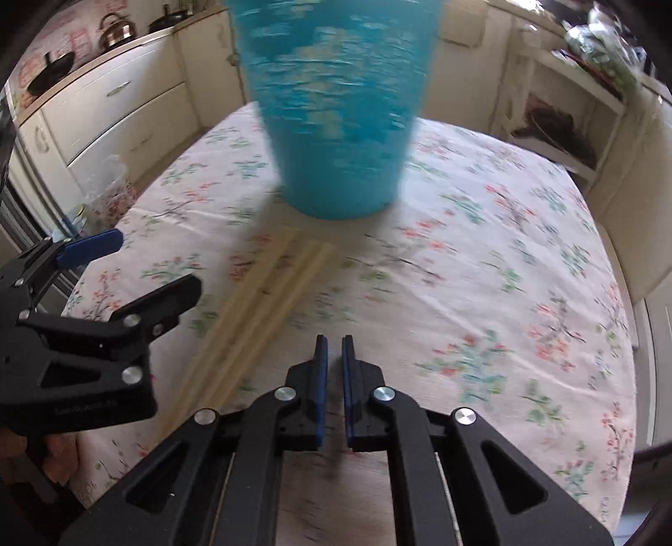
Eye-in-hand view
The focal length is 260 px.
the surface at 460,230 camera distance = 7 inches.
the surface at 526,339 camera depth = 5 inches.
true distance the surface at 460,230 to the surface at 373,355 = 4 inches.
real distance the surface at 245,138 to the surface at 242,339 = 10 inches.
